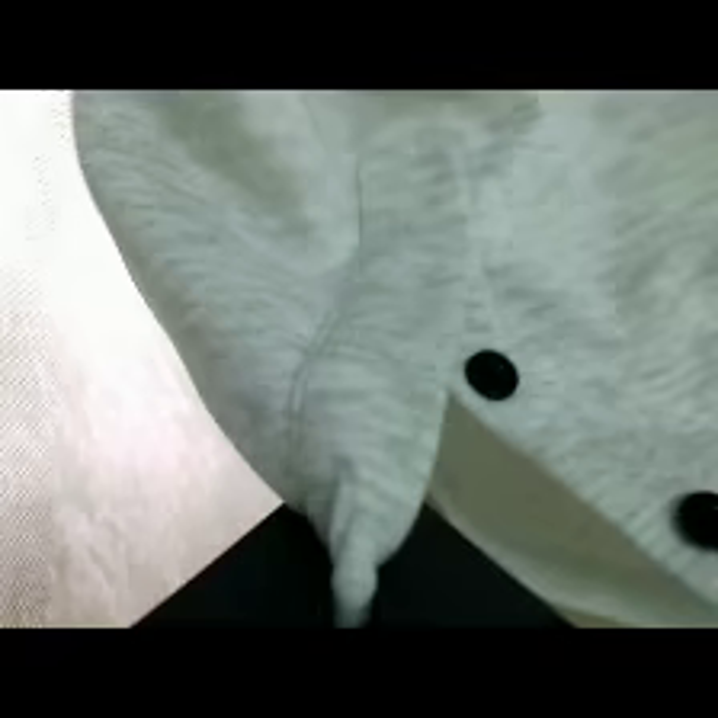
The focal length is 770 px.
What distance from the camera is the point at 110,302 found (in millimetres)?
265

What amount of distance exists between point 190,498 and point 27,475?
0.057 m

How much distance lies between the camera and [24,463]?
0.269 m

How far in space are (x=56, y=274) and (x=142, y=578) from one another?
0.116m

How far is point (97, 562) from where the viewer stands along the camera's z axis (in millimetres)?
281

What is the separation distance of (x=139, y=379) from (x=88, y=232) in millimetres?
53

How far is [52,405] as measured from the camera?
0.268m

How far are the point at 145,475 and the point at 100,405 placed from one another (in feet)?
0.100

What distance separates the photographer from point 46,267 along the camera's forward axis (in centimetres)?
25.8

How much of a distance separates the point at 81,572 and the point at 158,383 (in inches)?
2.97

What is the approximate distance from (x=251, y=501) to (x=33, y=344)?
9.5cm

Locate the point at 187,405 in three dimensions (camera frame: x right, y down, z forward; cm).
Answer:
(-5.3, 1.2, 27.6)

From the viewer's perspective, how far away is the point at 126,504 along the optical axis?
0.917 feet

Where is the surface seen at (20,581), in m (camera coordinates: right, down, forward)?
(-0.112, 0.076, 0.276)

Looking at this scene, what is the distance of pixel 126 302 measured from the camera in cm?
26.6

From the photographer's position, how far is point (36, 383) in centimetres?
26.6

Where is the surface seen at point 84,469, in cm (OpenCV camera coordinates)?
(-8.9, 3.5, 27.4)

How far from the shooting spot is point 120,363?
27.0 cm
